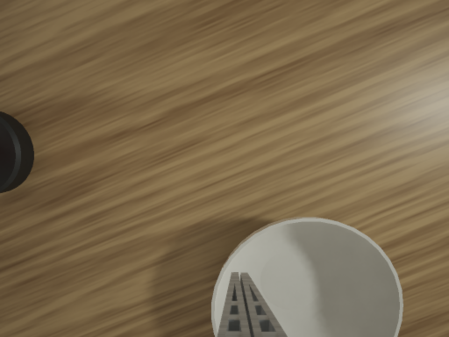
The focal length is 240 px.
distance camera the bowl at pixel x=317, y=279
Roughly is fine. 11 inches, roughly.
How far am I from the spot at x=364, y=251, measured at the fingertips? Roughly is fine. Looks like 7 inches.
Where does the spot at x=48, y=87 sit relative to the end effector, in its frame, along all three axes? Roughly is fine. Should be 7 inches left, 5 inches up and 6 inches forward.
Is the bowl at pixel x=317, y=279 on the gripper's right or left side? Looks like right.
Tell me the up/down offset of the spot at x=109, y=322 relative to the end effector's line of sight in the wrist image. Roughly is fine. 5 inches down.
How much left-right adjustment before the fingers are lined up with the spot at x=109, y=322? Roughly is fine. Close to 5 inches left.
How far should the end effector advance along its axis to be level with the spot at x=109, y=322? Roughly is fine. 6 inches.
